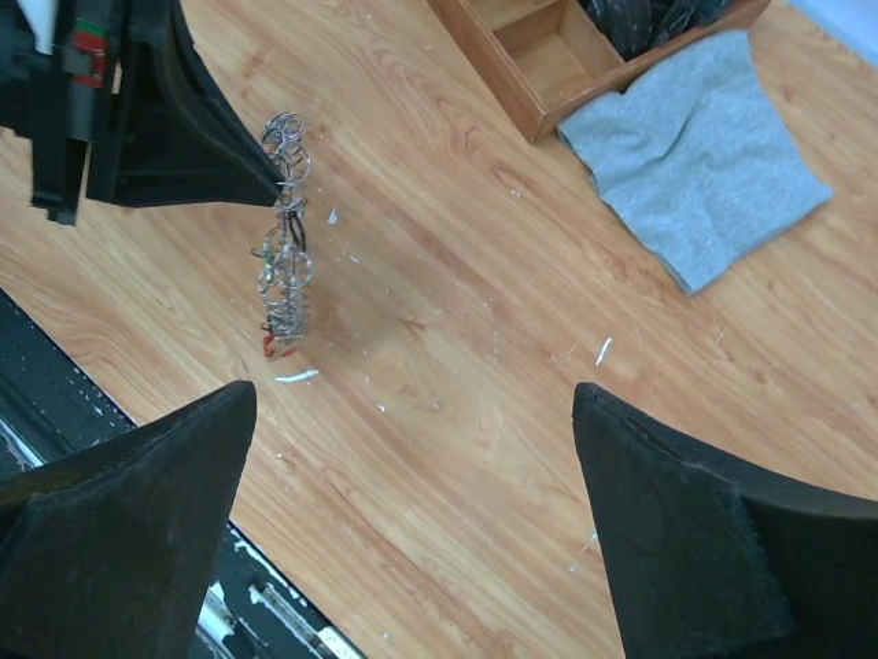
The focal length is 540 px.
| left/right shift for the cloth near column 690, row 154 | right 224 millimeters |
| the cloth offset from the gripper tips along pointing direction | 322 millimeters |
